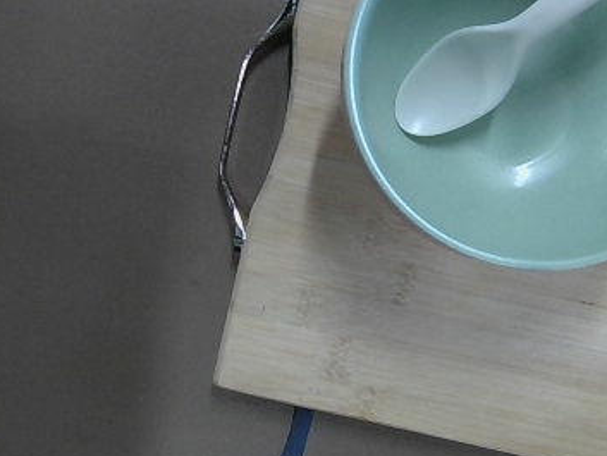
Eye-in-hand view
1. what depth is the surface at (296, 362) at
13.6 inches
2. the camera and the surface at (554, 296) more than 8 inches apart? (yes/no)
yes
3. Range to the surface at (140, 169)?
13.9 inches
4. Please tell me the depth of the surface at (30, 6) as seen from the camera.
13.7 inches
